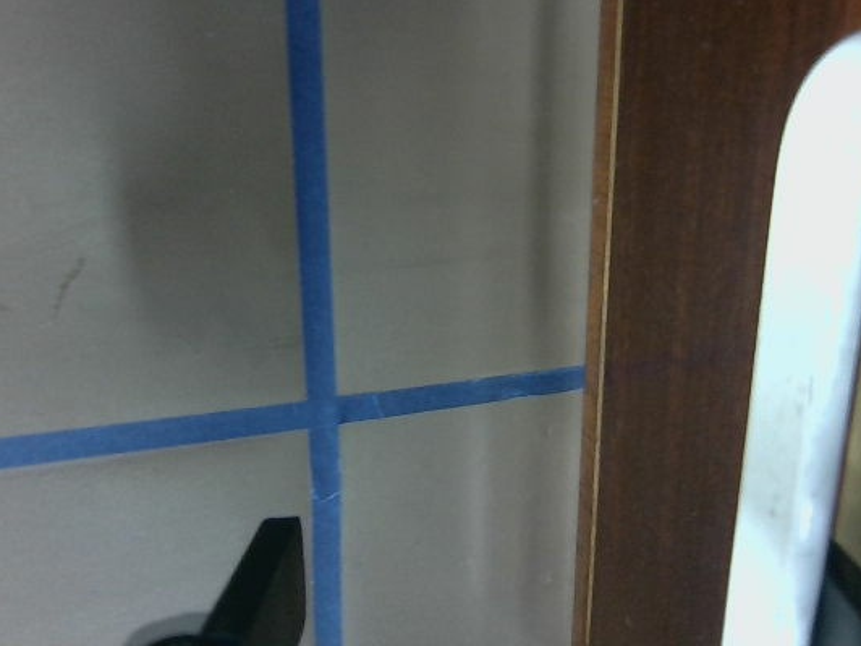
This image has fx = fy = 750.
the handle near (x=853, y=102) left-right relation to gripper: right
